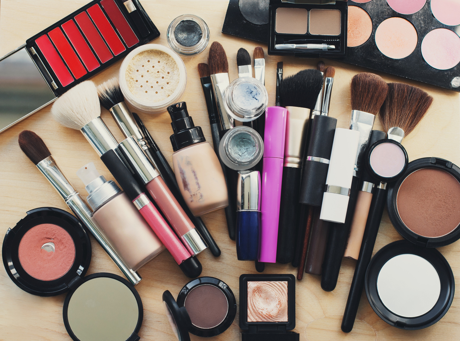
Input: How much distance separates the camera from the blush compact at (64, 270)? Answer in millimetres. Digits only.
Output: 359
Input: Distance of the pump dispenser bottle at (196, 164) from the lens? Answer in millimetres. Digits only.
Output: 345
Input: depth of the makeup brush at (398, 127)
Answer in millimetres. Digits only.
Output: 367
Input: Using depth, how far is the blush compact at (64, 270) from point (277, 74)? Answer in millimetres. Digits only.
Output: 244
